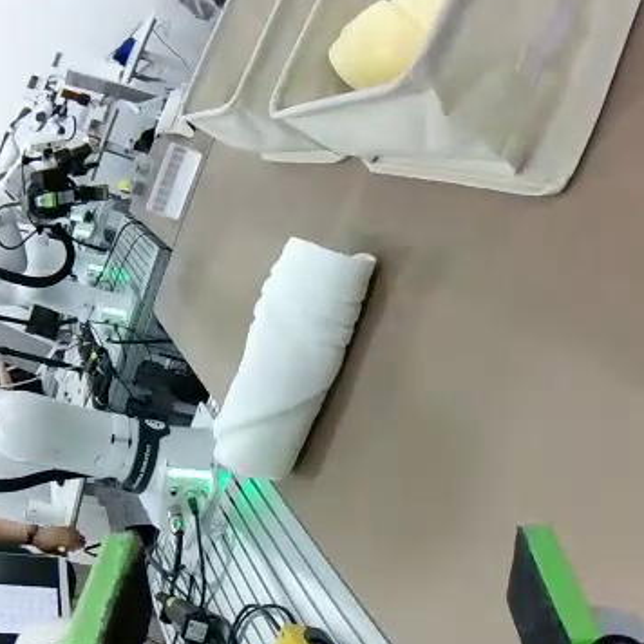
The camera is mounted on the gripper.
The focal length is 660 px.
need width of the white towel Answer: 80 millimeters
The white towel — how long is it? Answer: 200 millimeters
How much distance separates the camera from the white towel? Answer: 531 millimeters
